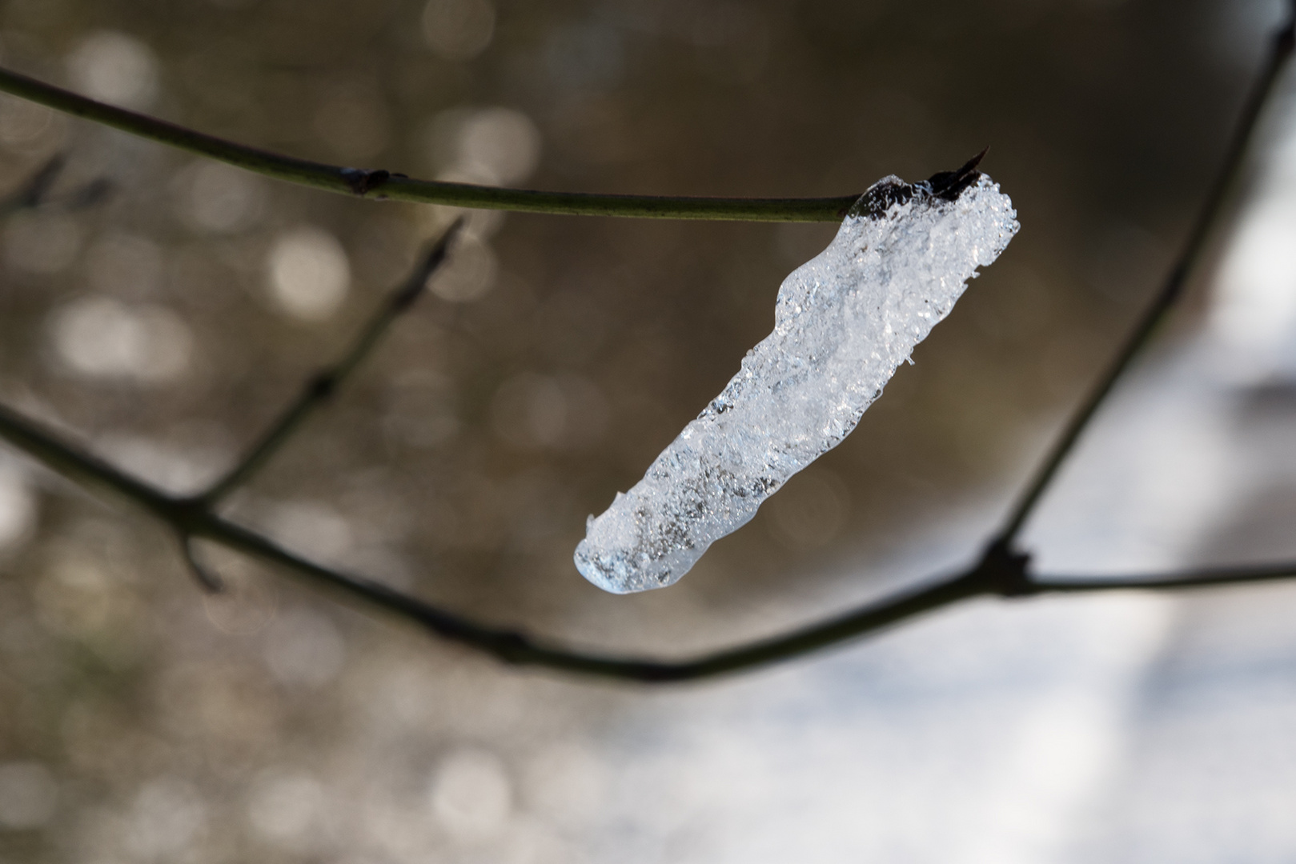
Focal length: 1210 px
Q1. Judging by the image, how wide do you think the tree branch at (x=333, y=372) is? Measure in m.
A1. 0.003 metres

Q2. For this photo, is the melting ice chunk or the tree branch at (x=333, y=372) closer to the camera?
(A) the melting ice chunk
(B) the tree branch
A2. A

Q3. Next: overall length of the melting ice chunk.
(A) 0.105 metres
(B) 0.054 metres
A3. B

